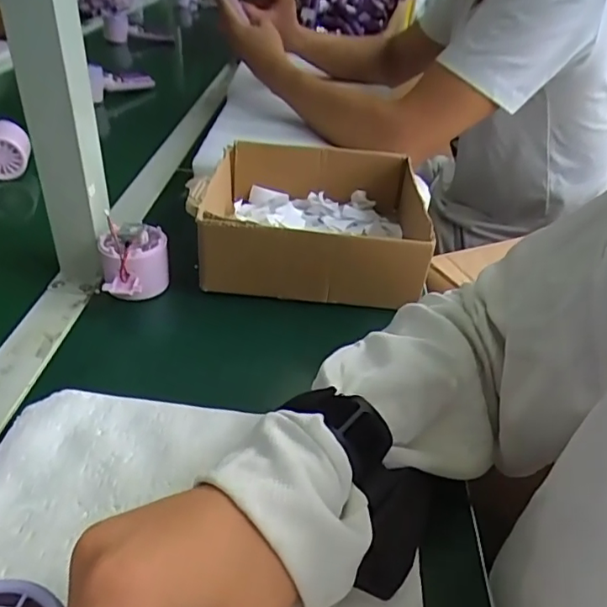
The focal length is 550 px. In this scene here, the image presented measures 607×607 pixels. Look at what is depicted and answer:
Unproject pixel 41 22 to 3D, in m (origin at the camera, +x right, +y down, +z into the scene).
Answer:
(-0.179, -0.193, 0.377)

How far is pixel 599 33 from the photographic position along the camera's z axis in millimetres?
637

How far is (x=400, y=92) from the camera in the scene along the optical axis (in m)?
1.10

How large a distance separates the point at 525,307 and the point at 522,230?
25.43 inches

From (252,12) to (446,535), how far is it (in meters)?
0.73

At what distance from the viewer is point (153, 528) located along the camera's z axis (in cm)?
20.3

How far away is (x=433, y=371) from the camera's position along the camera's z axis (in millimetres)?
304

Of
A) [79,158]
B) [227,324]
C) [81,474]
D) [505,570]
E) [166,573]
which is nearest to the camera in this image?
[166,573]

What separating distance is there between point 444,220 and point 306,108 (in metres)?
0.31

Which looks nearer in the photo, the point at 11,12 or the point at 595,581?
the point at 595,581

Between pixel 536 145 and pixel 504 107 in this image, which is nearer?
pixel 504 107

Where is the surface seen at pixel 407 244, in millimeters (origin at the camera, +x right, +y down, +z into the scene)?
(85, -48, 448)

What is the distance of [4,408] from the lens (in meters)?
0.37

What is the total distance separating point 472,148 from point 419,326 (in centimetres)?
57.0

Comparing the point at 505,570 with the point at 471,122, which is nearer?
the point at 505,570

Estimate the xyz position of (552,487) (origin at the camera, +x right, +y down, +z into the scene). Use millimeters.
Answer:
(103, 76, 227)

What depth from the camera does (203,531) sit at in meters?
0.20

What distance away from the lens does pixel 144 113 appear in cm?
100.2

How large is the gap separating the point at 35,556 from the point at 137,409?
105 millimetres

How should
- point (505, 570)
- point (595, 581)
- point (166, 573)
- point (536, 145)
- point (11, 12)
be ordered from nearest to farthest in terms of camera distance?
point (166, 573) < point (595, 581) < point (505, 570) < point (11, 12) < point (536, 145)

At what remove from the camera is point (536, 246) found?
0.968ft

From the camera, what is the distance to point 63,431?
1.128ft

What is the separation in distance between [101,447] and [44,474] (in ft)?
0.11
